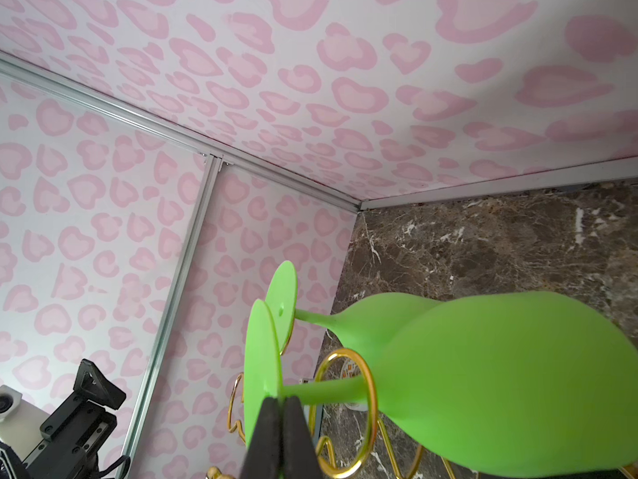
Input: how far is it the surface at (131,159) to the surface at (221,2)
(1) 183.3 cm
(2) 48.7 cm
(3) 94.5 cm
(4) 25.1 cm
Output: (2) 48.7 cm
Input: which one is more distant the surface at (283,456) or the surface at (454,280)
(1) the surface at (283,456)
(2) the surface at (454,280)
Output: (2) the surface at (454,280)
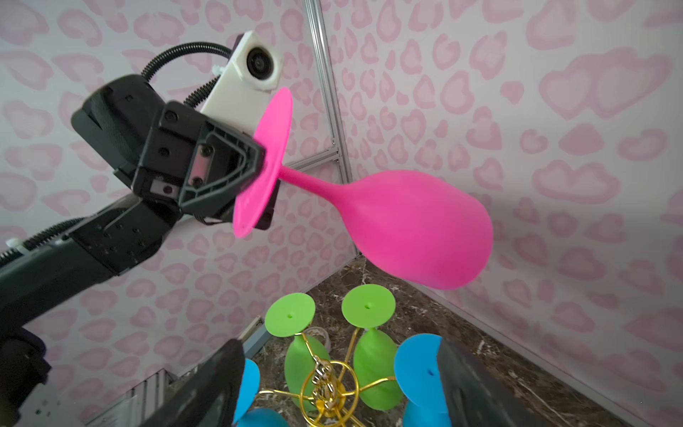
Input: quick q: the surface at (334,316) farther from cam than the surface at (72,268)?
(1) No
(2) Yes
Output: (2) Yes
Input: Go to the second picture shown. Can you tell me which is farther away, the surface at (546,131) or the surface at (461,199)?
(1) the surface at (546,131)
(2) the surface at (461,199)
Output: (1) the surface at (546,131)
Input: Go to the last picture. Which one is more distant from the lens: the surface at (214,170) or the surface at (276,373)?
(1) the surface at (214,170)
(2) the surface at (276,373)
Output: (2) the surface at (276,373)
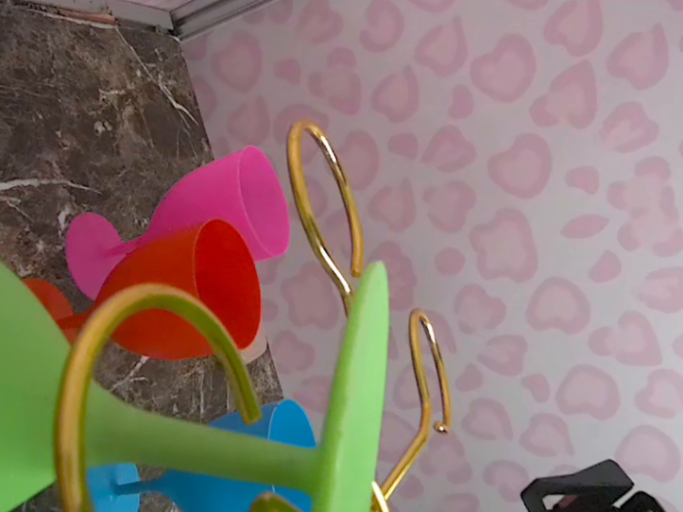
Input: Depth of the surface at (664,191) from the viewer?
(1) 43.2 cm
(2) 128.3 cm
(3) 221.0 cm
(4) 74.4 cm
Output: (4) 74.4 cm
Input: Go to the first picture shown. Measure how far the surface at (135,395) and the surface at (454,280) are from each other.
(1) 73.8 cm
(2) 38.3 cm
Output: (1) 73.8 cm
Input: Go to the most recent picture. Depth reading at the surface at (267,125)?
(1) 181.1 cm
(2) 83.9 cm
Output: (2) 83.9 cm
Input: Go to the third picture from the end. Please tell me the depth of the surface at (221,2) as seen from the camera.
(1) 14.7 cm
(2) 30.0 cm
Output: (2) 30.0 cm
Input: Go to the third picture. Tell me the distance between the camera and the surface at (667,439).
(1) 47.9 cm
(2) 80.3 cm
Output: (2) 80.3 cm
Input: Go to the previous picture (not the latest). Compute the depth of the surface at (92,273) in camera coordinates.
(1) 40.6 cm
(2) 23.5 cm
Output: (2) 23.5 cm
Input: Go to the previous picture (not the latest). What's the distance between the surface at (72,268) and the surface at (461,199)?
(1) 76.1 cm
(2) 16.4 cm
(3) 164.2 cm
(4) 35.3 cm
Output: (4) 35.3 cm
